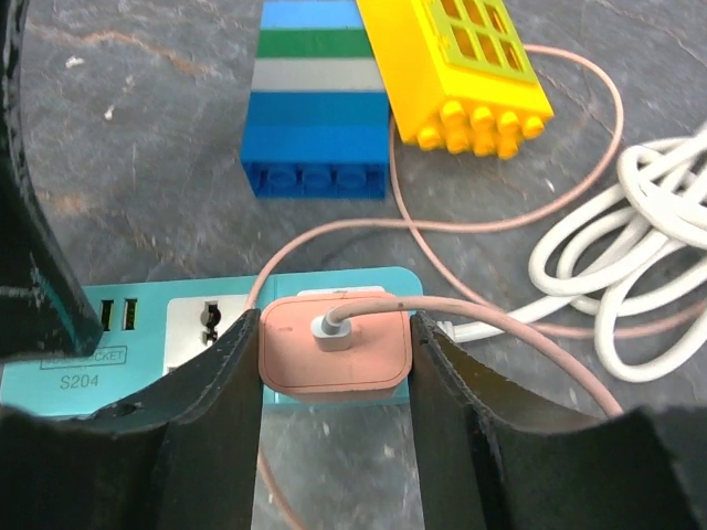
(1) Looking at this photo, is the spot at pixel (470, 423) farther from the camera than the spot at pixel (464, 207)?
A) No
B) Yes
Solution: A)
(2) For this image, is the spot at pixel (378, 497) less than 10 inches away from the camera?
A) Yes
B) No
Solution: A)
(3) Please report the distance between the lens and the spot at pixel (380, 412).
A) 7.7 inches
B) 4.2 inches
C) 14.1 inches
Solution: A)
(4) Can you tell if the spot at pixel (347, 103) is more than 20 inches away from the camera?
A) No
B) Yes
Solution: A)
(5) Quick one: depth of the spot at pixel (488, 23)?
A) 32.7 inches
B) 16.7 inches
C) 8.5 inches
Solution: C)
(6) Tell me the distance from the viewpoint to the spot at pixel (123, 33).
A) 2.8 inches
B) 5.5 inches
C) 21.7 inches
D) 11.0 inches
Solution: D)
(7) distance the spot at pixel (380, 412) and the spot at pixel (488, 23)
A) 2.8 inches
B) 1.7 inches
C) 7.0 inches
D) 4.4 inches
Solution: C)
